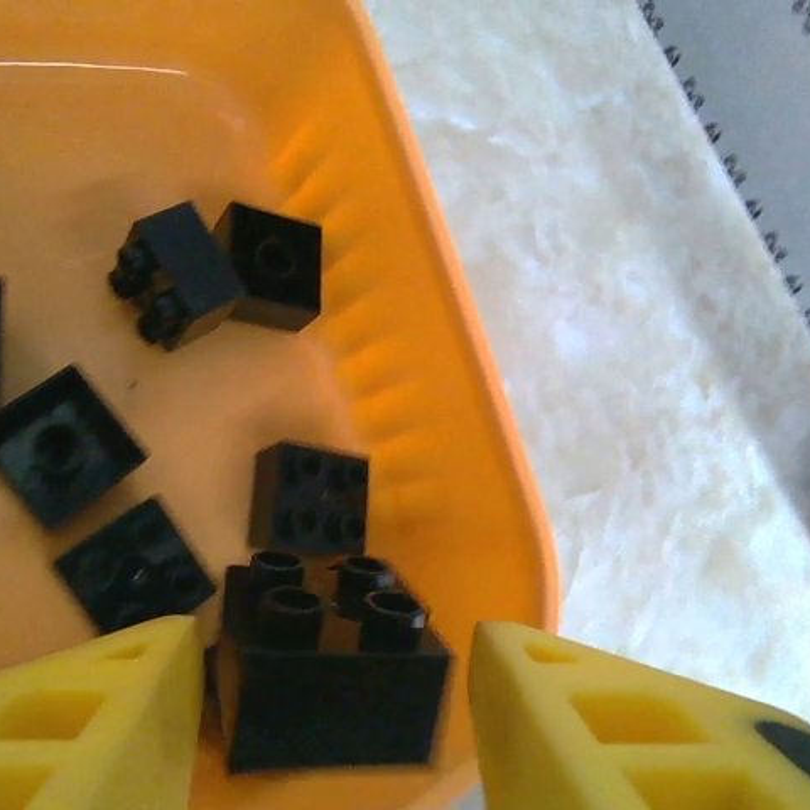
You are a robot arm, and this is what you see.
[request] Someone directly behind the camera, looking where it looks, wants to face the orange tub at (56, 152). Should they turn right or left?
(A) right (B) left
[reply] (B) left
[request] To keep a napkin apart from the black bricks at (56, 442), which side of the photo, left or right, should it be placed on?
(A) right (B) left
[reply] (A) right
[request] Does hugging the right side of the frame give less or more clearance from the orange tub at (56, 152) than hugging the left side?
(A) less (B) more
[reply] (B) more
